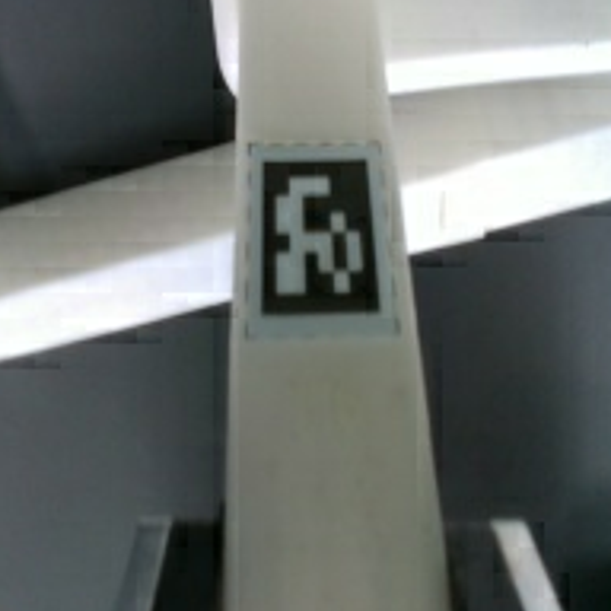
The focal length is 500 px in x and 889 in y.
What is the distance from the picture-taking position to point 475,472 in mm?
323

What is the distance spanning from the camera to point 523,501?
0.341 meters

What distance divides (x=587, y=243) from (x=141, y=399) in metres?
0.228

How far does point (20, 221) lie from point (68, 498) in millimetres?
145

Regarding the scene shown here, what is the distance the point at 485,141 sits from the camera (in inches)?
6.90

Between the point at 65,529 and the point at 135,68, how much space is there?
0.220 metres

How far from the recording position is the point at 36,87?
0.185 meters

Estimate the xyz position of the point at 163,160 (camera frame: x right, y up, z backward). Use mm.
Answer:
(-57, 33, -202)

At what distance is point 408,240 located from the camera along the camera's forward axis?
18.6 cm

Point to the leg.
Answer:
(332, 415)

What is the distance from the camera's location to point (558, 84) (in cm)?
17.7

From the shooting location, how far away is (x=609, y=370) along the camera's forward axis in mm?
281

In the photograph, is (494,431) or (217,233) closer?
(217,233)

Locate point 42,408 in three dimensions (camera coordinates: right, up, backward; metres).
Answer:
(-0.143, -0.032, -0.273)

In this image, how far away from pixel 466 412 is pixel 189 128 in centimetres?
18.4

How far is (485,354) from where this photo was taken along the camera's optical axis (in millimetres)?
270

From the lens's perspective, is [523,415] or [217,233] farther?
[523,415]

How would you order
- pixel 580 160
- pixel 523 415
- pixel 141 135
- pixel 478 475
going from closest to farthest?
pixel 580 160, pixel 141 135, pixel 523 415, pixel 478 475
